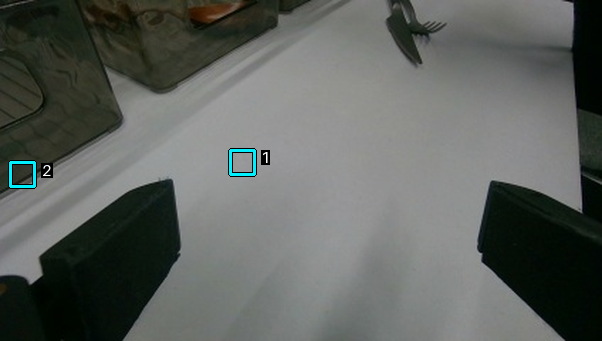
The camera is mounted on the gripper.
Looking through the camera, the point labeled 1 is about 181 millimeters away.
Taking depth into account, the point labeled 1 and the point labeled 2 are 108 millimeters apart.
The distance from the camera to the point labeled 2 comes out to 152 millimeters.
